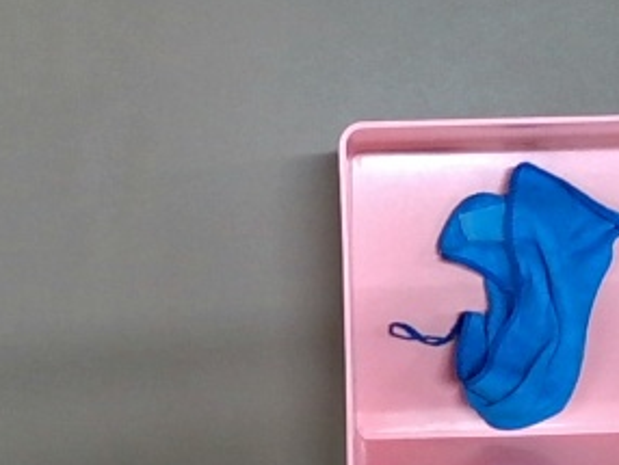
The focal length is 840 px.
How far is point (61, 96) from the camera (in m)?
0.612
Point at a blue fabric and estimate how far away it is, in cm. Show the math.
Location: (537, 241)
Opposite edges: (465, 389), (573, 189)
Span in the image = √((573 - 465)² + (389 - 189)²) = 227 px
True span ≈ 16.4 cm
Distance = focal length × true span / span in the image = 840 × 16.4 / 227 = 60.7 cm
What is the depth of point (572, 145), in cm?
60.1
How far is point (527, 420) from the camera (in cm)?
61.4
